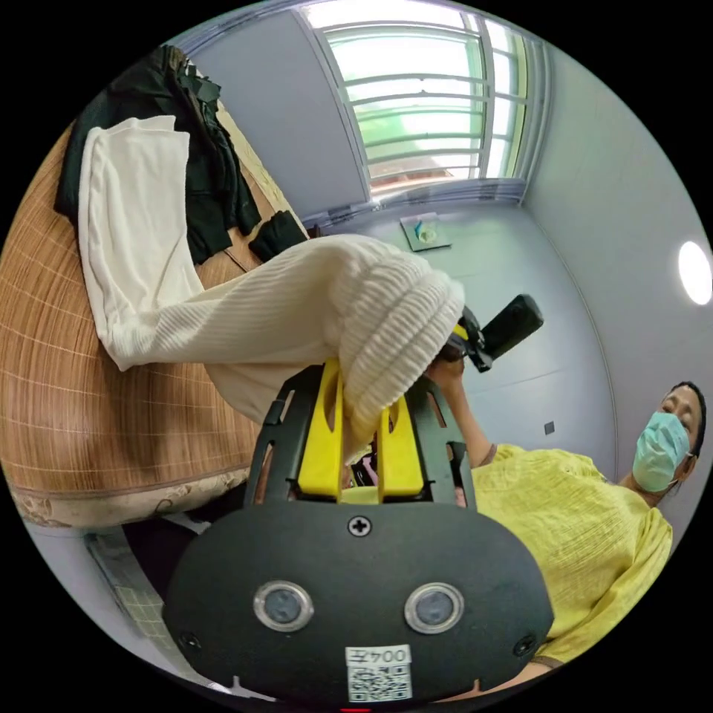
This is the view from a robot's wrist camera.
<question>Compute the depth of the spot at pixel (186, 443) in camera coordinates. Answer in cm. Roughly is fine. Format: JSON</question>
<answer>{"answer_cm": 29}</answer>
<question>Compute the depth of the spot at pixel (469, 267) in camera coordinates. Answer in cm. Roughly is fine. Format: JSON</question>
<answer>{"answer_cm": 183}</answer>
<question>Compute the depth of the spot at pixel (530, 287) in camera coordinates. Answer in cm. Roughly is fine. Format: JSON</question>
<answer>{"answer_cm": 162}</answer>
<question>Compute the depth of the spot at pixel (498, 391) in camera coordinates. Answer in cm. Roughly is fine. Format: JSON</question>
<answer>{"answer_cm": 154}</answer>
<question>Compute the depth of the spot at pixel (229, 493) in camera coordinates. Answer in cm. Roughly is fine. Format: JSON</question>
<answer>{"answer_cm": 35}</answer>
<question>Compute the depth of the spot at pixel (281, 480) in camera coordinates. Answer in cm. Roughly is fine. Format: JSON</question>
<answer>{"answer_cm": 6}</answer>
